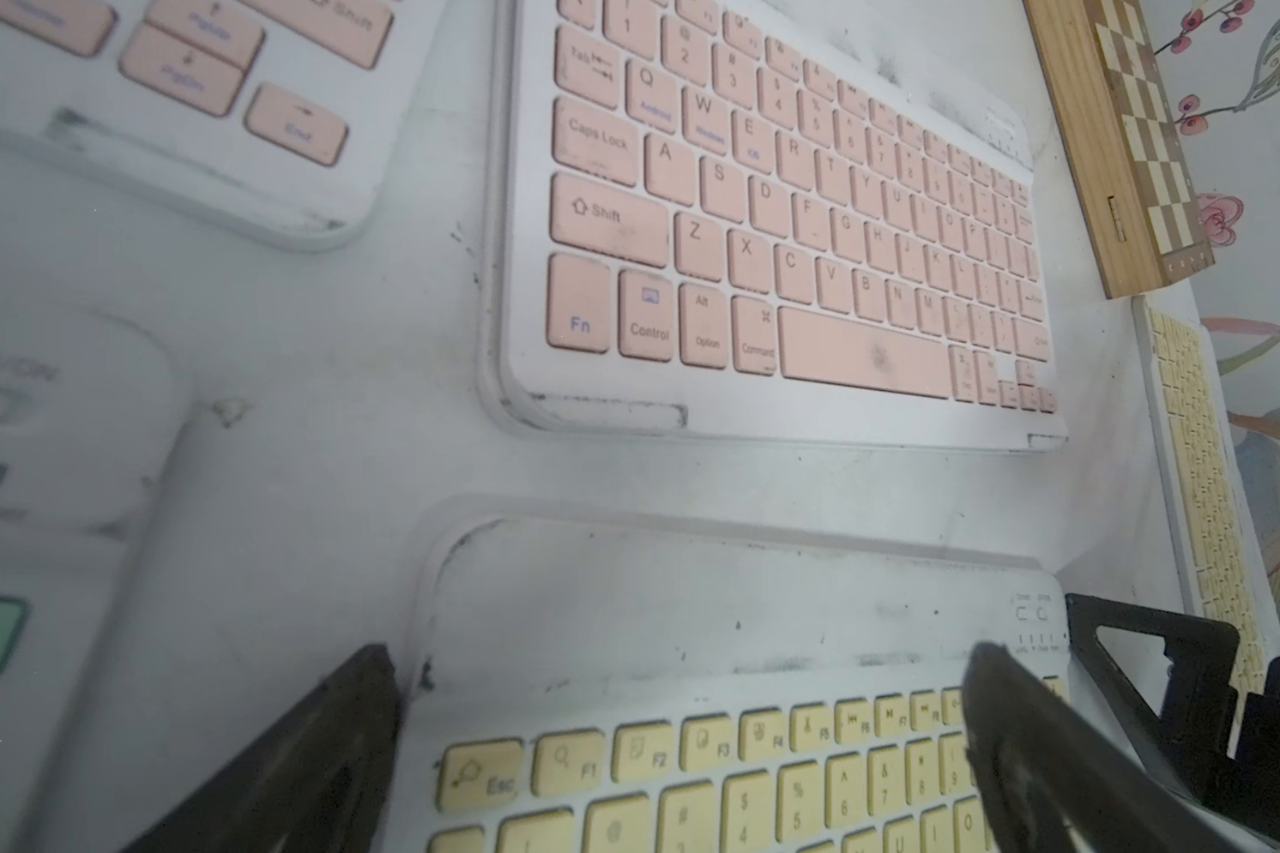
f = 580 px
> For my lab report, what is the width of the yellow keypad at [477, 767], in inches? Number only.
0.5
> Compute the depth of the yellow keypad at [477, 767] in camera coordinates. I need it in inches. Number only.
3.8
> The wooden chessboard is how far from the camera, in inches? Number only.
12.5
